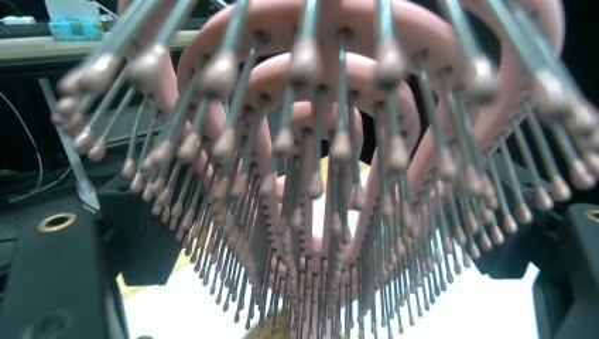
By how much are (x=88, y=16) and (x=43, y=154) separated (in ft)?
2.346

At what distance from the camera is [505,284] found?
13.80 inches

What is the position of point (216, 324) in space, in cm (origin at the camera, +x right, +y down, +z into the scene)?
(-7.9, 14.7, 29.0)

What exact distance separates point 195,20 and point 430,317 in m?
1.352

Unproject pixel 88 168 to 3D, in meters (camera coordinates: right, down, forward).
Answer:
(-1.102, -0.006, 1.587)

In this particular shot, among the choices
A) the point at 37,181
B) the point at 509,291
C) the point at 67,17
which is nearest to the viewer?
the point at 509,291

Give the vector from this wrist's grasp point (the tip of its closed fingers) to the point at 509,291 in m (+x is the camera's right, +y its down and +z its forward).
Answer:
(0.231, 0.142, 0.235)

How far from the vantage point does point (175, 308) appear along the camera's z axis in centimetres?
30.1

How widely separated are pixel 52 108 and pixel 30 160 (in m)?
0.399

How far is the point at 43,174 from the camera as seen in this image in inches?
58.23

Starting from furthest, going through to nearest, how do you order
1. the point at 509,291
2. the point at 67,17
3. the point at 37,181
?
the point at 37,181 → the point at 67,17 → the point at 509,291

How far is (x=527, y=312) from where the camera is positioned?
1.053 ft

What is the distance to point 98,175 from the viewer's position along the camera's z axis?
1.545m

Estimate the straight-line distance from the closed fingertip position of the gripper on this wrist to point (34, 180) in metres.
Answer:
1.867

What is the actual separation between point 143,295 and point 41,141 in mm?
1334

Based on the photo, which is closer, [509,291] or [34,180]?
[509,291]

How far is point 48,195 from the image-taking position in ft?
4.544

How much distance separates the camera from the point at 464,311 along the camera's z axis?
0.319 metres

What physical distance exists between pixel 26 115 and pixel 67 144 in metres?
0.166

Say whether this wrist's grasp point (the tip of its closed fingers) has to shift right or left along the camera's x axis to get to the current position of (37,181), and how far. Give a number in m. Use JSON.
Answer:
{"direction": "left", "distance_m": 1.261}

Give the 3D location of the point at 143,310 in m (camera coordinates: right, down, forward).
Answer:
(-0.153, 0.137, 0.297)

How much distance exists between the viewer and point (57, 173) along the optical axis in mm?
1466

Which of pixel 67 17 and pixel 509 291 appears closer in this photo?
pixel 509 291

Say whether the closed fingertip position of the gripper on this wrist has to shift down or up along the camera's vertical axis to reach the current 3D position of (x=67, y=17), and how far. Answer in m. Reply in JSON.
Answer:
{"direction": "up", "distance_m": 0.447}

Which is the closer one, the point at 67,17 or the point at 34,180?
the point at 67,17

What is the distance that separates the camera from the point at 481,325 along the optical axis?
30.7 cm

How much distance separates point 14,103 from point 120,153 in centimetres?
62.9
